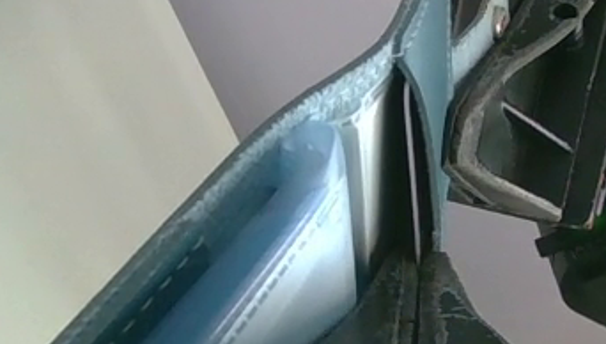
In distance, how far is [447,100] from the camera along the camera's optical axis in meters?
0.181

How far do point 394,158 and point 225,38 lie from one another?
630 mm

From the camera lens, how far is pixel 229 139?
0.685 metres

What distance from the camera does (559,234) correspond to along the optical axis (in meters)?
0.350

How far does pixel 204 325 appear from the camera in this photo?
8.6cm

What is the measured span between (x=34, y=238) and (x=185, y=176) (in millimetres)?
187

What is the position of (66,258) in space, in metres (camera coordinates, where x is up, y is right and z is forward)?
(-0.044, -0.118, 0.413)

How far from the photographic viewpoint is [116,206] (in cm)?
47.6

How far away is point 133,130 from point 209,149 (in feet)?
0.362

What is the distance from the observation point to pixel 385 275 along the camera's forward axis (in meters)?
0.126

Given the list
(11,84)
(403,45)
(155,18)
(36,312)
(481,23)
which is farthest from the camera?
(155,18)

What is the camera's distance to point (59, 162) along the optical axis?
0.439 m

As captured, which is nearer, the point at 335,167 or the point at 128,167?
the point at 335,167

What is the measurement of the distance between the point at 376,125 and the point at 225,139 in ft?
1.835

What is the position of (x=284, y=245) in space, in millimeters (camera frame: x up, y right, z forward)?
(-9, -2, 95)

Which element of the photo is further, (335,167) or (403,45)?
(403,45)

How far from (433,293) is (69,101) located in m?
0.392

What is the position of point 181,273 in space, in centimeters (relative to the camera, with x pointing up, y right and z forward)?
(-1.2, -1.3, 9.0)

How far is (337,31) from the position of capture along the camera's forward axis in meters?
0.724

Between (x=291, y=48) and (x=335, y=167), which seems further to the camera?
(x=291, y=48)

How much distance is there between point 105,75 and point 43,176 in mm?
124

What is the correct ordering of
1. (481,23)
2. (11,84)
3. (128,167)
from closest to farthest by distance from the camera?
(481,23), (11,84), (128,167)

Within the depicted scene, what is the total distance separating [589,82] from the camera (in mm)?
243
